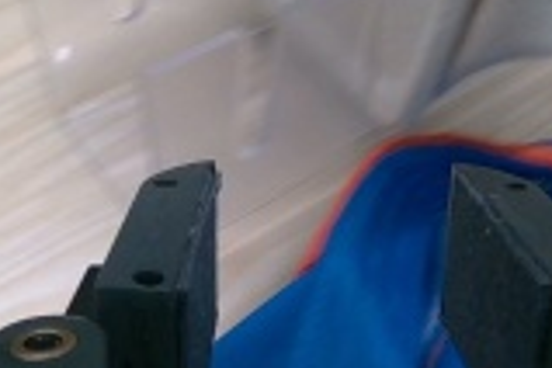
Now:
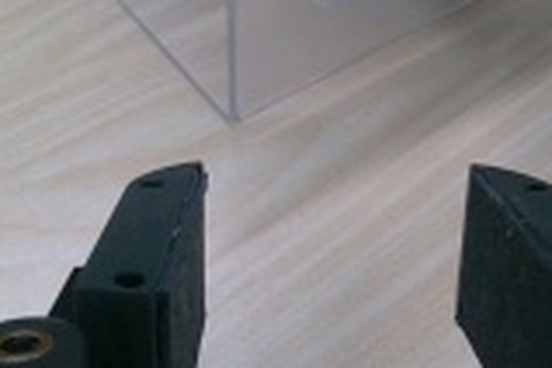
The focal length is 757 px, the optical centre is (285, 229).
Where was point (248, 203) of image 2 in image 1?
hidden
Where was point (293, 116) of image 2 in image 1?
[223, 248]
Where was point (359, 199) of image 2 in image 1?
hidden
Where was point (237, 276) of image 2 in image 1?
out of view
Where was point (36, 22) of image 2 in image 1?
out of view
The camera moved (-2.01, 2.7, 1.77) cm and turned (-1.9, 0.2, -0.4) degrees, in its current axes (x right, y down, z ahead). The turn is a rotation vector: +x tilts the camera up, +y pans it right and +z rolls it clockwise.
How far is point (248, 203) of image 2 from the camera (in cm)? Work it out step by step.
In image 1: hidden, so can't triangulate
Depth ≈ 17.7 cm
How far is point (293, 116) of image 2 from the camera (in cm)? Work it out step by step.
In image 1: (223, 248)
Lens distortion: small
Without the rotation = (223, 248) rotated by (1.9, -0.2, 0.4) degrees = (220, 222)
Parallax in y = 222 − 116 = 106 px
Pixels from centre = 222 − 229 = -7 px
Depth = (focal length × move down − pixels from centre × move ahead) / parallax = (757 × 2.7 − (-7) × 1.77) / 106 = (2043.9 − (-12.39)) / 106 = 2056.29 / 106 = 19.4 cm
